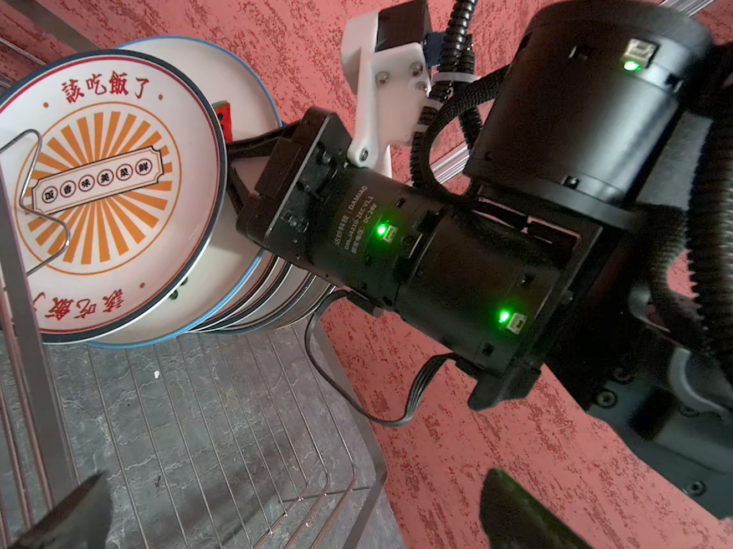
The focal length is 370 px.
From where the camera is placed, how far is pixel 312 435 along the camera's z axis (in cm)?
51.3

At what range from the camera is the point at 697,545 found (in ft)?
1.94

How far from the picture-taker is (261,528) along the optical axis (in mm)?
338

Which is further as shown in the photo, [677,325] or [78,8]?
[78,8]

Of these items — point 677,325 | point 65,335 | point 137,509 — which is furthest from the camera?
point 137,509

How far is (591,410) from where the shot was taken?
0.15m

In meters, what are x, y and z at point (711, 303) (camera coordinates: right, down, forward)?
(0.096, 0.008, 0.128)

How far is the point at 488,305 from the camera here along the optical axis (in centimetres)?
15.3

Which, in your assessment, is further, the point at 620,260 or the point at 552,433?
the point at 552,433

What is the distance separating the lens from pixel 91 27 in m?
0.34

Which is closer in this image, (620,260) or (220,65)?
(620,260)

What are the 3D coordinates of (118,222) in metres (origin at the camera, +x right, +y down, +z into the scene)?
(-0.153, -0.030, 0.207)

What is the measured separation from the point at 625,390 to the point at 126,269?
0.783 feet

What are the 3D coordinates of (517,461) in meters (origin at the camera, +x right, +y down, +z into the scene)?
(0.241, 0.291, 0.674)

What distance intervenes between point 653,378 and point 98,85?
1.061 ft

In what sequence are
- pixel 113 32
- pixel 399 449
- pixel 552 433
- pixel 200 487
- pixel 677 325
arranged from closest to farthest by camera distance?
pixel 677 325 → pixel 200 487 → pixel 113 32 → pixel 552 433 → pixel 399 449

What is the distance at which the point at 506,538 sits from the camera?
91mm

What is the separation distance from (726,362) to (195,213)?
0.733ft

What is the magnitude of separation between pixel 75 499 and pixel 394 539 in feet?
2.05

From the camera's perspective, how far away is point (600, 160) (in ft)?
0.47

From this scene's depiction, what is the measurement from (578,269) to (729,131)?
0.05 meters

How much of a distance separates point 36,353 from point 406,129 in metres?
0.20

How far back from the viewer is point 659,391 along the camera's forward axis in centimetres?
14.7
